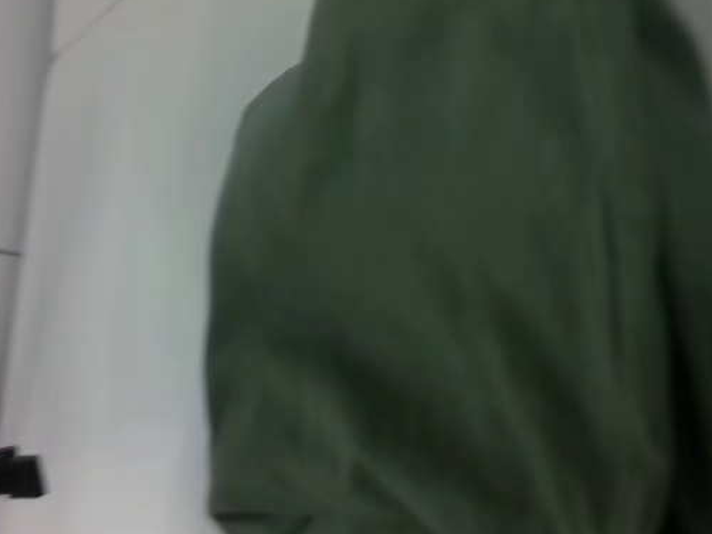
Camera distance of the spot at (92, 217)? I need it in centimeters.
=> 72.5 cm
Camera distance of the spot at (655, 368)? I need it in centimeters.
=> 24.1 cm
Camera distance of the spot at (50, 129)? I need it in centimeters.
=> 86.2 cm
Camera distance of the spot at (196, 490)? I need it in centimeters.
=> 50.0 cm
